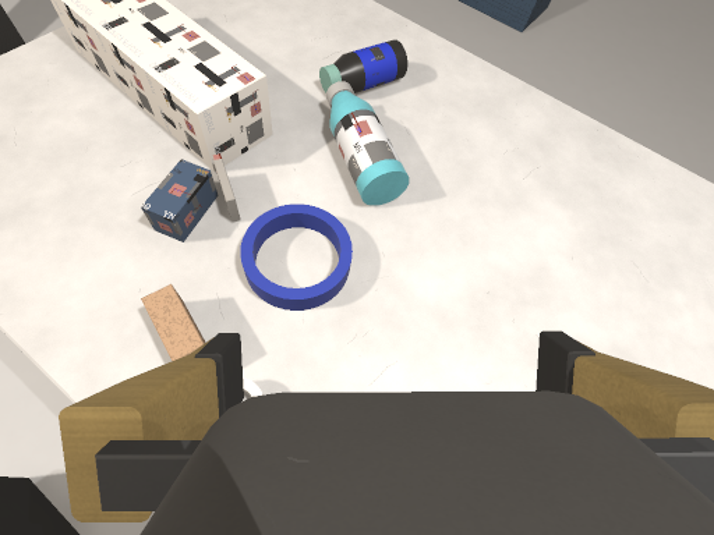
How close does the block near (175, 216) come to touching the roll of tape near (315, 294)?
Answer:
Approx. 5.4 centimeters
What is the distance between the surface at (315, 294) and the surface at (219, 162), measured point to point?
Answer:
Approx. 15.8 centimeters
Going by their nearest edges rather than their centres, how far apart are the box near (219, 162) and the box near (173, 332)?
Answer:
Approx. 8.8 centimeters
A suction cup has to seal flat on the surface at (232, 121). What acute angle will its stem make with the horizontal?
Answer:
Approx. 0°
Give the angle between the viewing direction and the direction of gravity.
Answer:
Approx. 29°
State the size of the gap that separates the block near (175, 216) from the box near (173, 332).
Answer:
Approx. 6.0 centimeters
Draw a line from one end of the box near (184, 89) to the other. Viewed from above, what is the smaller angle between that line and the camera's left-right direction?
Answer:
Approx. 42°
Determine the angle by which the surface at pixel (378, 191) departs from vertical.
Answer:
Approx. 0°
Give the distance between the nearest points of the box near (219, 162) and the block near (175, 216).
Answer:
Approx. 0.5 centimeters
